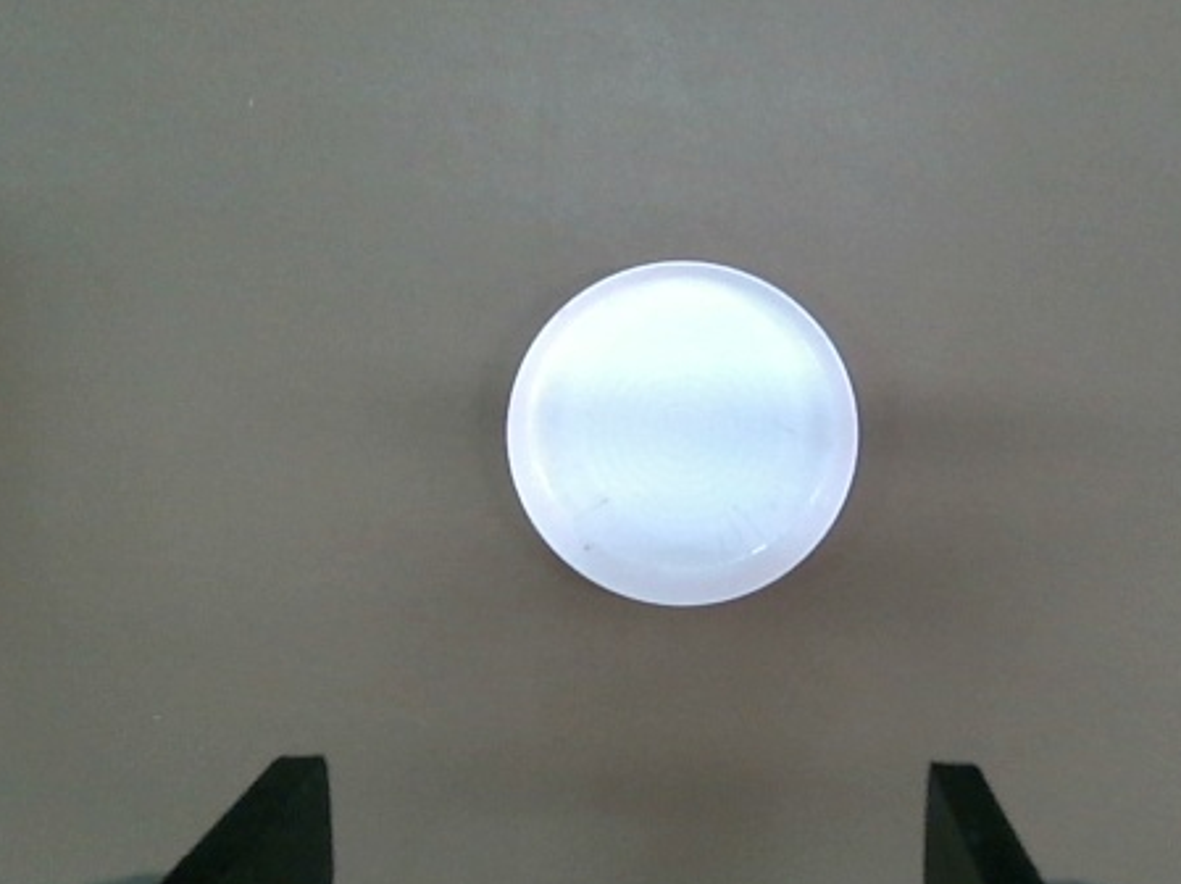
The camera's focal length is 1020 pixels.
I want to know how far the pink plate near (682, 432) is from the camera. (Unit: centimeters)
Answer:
54.7 centimeters
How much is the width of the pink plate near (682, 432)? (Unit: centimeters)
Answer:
18.5 centimeters
